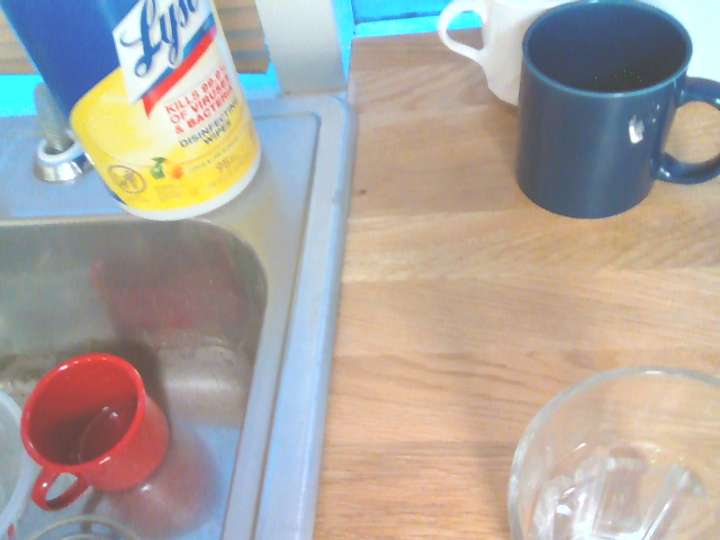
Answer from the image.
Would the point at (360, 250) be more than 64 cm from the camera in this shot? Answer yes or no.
No
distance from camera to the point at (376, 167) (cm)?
44.8 cm
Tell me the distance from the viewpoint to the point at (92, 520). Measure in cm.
48.8 cm
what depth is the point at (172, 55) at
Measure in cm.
35.4 cm
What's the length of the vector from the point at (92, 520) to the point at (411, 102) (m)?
0.372 m
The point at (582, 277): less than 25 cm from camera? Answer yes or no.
No
